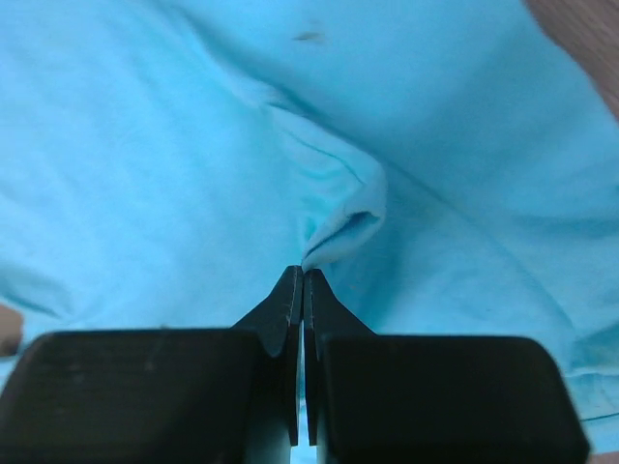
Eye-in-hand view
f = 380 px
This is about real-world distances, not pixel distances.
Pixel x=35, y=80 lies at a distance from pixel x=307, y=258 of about 17.0 cm.
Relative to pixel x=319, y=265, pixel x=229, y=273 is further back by 4.3 cm.
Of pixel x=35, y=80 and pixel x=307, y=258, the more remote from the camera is pixel x=35, y=80.
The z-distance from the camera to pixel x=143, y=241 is 20.9 cm.
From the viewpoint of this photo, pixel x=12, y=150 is 20.9 cm away.
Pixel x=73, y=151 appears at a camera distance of 20.0 cm.
